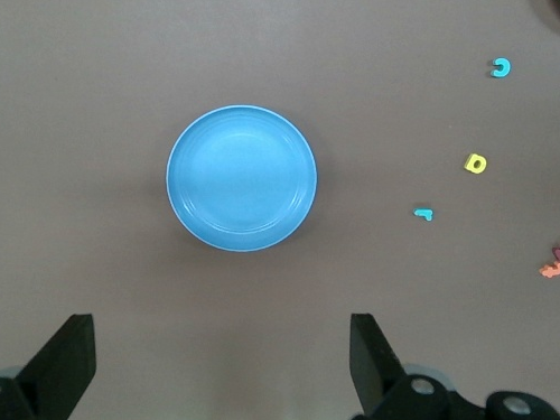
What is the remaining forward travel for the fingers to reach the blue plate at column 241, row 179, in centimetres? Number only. 42.7
